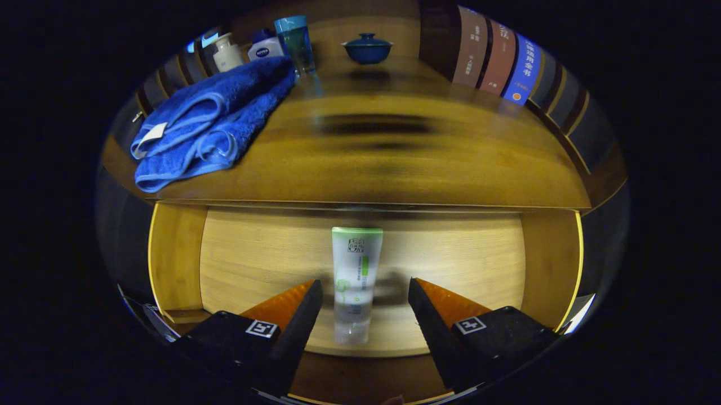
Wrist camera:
Measured from the camera, the point at [270, 325] is 6 centimeters away.
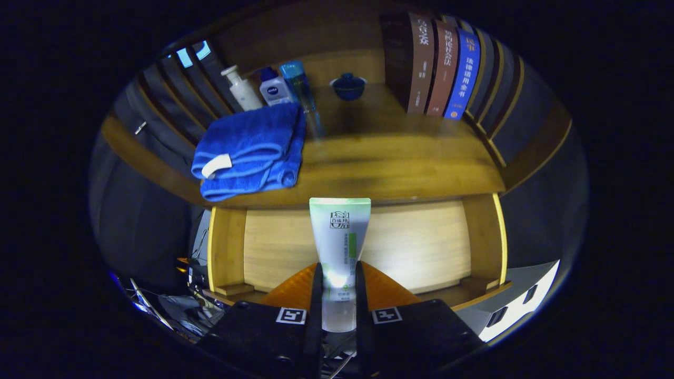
Measured from the camera, the point at [341, 276] is 12 centimeters away.
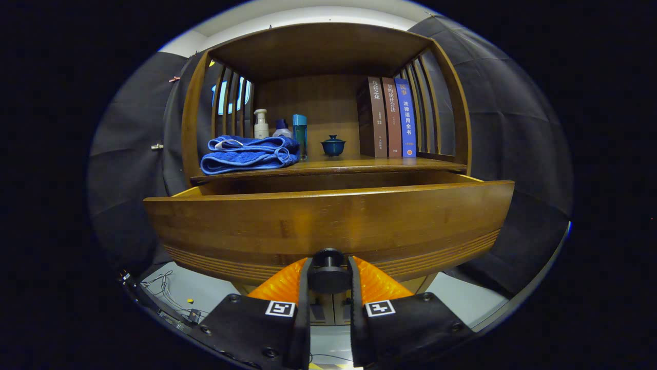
Measured from the camera, the point at [442, 247] is 15 centimeters away.
